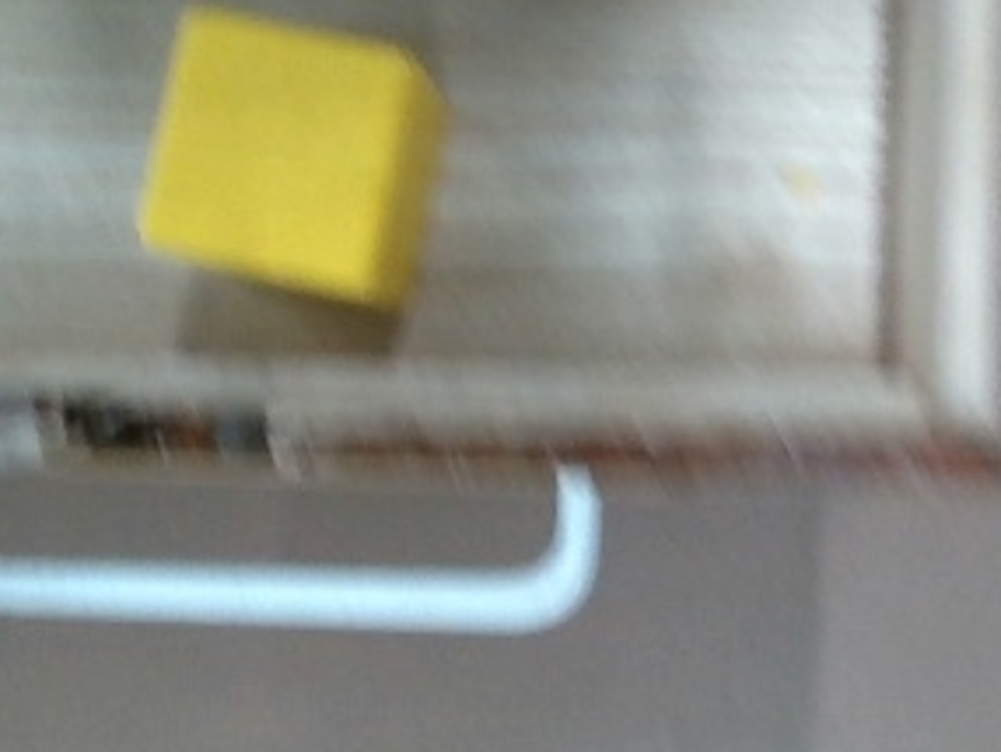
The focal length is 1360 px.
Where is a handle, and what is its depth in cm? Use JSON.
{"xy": [533, 596], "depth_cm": 29.2}
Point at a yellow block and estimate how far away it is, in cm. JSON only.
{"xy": [299, 138], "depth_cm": 27.0}
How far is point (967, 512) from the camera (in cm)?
43.6
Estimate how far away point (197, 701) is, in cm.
43.1
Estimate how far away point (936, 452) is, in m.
0.258
